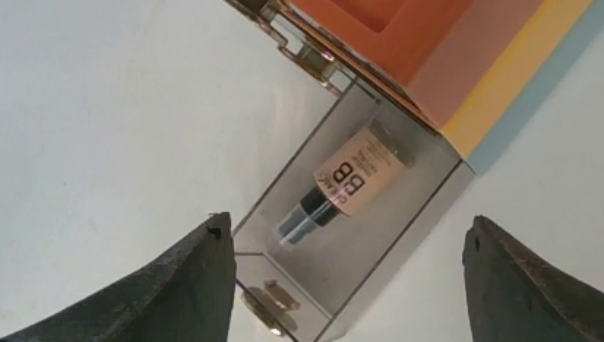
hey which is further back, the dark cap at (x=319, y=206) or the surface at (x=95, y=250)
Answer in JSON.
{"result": "surface at (x=95, y=250)"}
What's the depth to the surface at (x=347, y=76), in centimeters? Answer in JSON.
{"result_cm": 41}
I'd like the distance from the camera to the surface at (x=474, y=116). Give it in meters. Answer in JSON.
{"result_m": 0.27}
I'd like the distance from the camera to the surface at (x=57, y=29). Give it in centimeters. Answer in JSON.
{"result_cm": 52}
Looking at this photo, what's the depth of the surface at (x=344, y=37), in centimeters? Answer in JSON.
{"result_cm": 19}
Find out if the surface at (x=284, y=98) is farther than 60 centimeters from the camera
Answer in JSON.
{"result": false}
